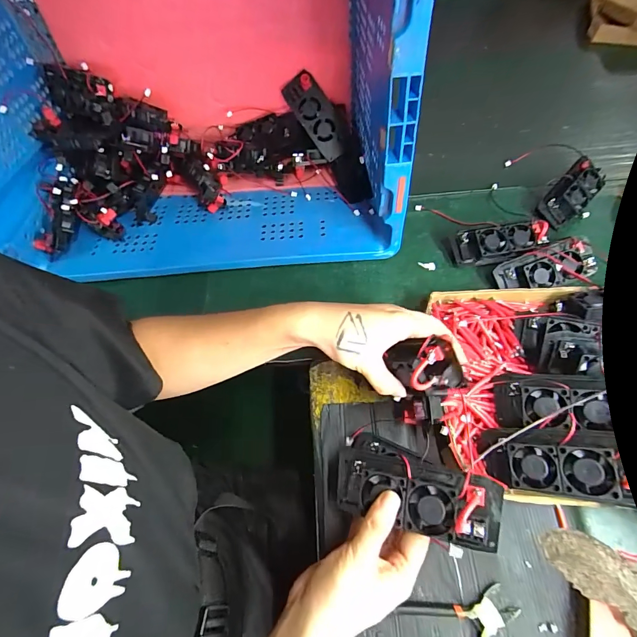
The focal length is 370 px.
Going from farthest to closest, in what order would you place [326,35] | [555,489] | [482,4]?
[482,4], [326,35], [555,489]

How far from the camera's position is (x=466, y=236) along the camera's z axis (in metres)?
0.530

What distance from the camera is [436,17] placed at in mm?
1071

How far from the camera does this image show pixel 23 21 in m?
0.555

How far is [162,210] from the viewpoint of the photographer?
633 mm

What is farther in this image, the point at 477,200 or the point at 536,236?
the point at 477,200

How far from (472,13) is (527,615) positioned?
1376mm

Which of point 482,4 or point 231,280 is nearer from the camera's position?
point 231,280

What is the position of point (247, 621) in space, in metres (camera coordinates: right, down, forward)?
(-0.073, 0.308, 0.376)

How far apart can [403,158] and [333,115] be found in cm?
23.9

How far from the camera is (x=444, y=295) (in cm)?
48.8

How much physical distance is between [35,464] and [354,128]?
2.032ft

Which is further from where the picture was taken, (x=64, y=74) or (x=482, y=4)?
(x=482, y=4)

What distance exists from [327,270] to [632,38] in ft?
2.869

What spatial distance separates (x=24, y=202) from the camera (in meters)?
0.554

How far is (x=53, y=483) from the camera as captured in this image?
195 millimetres

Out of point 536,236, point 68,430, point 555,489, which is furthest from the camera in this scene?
point 536,236

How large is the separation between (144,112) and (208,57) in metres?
0.136

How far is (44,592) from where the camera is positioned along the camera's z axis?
178 mm

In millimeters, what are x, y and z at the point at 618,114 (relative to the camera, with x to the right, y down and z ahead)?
(561, -382, 691)

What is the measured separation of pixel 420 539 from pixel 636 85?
36.62 inches

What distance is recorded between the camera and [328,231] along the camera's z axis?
57.6cm

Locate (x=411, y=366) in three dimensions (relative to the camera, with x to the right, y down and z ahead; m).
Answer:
(0.086, 0.045, 0.345)
